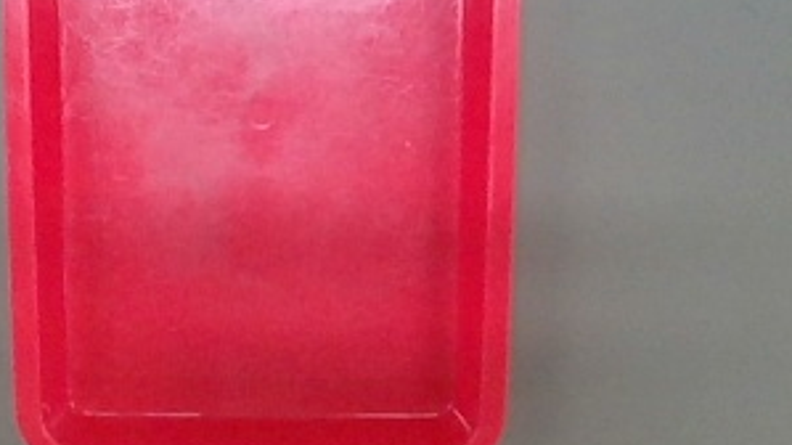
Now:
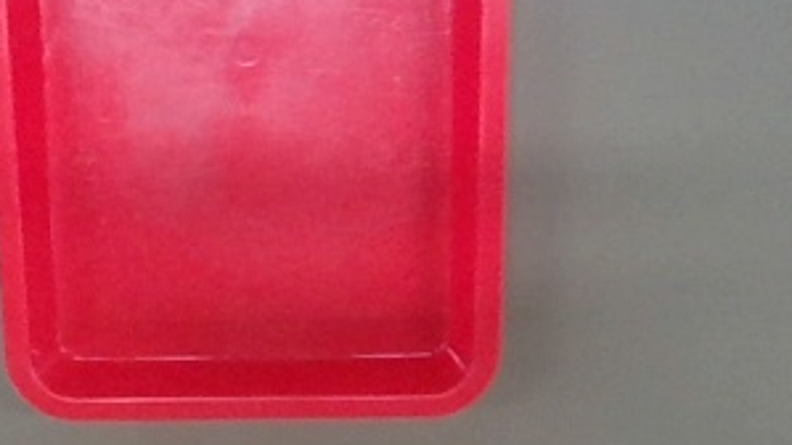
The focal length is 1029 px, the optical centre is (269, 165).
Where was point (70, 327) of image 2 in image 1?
[80, 381]
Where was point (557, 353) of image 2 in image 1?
[561, 416]
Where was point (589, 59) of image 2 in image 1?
[594, 128]
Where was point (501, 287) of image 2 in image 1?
[508, 349]
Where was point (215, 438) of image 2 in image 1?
out of view
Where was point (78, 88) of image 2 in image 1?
[95, 146]
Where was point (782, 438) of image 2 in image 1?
out of view
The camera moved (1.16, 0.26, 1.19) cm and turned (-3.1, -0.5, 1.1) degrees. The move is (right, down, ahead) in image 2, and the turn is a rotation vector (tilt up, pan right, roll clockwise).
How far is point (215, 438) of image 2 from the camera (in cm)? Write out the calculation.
In image 1: out of view, so can't triangulate
Depth ~ 58.6 cm
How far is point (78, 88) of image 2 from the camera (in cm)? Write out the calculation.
In image 1: (95, 146)
Lens distortion: small
Without the rotation = (95, 146) rotated by (3.1, 0.5, -1.1) degrees = (103, 94)
Disparity in x = 103 - 78 = 25 px
Pixels from centre = 103 - 269 = -166 px
Depth = (focal length * move right - pixels from centre * move ahead) / disparity = (1029 * 1.16 - (-166) * 1.19) / 25 = (1193.64 - (-197.54)) / 25 = 1391.18 / 25 = 55.6 cm
